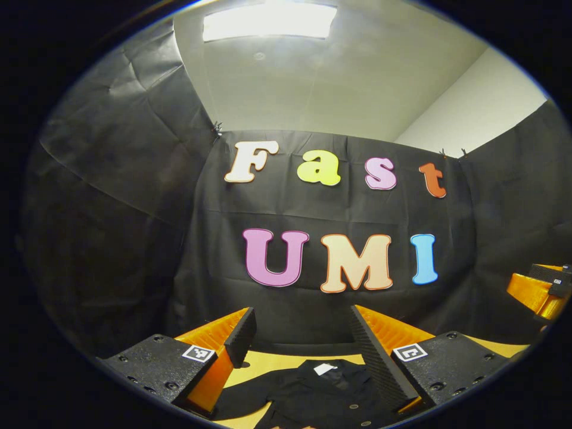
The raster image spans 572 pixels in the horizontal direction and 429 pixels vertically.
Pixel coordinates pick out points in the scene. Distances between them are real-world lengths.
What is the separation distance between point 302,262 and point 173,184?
693 millimetres

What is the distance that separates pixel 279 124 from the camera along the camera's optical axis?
7.467ft

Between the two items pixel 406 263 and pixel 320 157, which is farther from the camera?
pixel 320 157

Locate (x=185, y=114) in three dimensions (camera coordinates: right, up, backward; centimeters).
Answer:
(-49.4, 53.3, -68.3)

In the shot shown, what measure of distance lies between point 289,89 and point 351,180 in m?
1.58

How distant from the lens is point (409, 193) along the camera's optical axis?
32.68 inches

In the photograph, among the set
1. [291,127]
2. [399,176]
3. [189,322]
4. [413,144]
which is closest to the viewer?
[189,322]

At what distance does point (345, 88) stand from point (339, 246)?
1858mm

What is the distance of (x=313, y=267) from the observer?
0.75 m

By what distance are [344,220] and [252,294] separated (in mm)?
553

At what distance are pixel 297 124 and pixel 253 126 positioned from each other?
617mm

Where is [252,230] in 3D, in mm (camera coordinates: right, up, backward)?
(-154, -81, -845)

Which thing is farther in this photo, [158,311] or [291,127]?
[291,127]

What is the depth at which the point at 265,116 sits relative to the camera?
213.0 cm

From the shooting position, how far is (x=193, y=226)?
87.4cm

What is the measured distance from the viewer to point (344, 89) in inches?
59.33

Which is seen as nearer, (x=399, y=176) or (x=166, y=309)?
(x=166, y=309)

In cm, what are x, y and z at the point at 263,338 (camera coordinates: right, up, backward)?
(-11.9, -62.6, -66.8)

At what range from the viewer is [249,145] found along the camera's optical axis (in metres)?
1.06

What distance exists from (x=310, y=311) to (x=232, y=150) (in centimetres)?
105.8

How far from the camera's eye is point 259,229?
842mm

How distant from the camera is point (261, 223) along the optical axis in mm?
853

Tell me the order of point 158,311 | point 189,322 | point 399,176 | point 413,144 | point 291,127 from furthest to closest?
1. point 291,127
2. point 413,144
3. point 399,176
4. point 189,322
5. point 158,311
